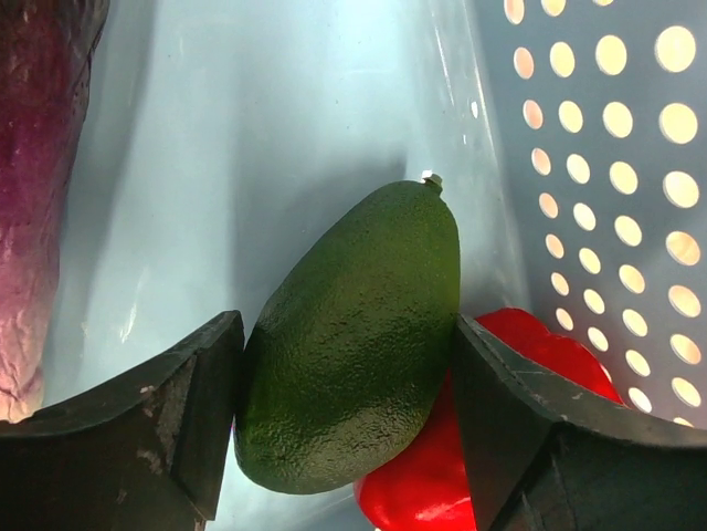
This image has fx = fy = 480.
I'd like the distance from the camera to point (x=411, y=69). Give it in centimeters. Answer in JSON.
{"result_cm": 14.9}
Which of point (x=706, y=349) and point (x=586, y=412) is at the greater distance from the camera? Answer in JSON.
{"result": "point (x=706, y=349)"}
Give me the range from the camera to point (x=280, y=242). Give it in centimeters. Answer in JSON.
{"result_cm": 15.7}
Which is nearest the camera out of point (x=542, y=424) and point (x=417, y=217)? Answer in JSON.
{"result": "point (x=542, y=424)"}
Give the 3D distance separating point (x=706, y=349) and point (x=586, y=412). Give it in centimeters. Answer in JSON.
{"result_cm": 6.5}
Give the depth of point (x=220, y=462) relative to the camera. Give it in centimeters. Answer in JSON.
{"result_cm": 12.1}
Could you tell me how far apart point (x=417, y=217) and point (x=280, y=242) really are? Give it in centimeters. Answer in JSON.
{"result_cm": 4.9}
